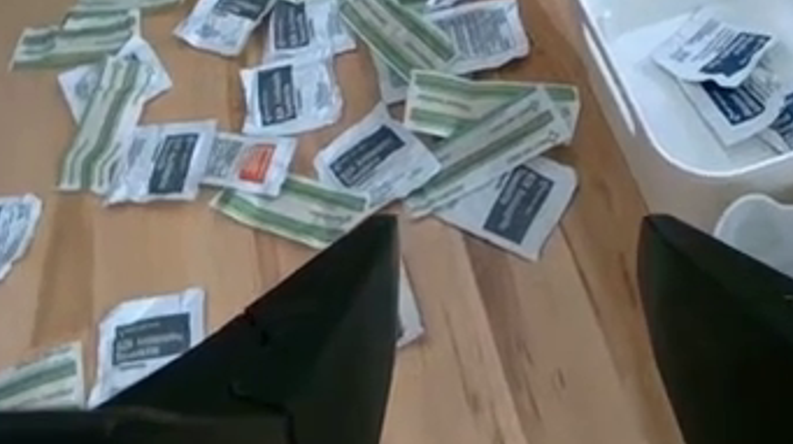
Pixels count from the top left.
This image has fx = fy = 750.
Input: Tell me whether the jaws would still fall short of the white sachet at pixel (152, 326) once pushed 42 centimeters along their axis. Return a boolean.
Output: False
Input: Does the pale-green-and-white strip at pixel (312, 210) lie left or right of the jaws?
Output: left
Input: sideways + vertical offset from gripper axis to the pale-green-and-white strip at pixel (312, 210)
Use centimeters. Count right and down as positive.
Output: (-8.2, +11.7)
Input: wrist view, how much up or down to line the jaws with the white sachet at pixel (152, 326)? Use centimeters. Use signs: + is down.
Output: +15.9
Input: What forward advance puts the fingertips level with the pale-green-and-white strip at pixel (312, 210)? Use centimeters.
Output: 23.1
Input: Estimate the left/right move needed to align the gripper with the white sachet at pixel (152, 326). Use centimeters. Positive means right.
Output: -15.3
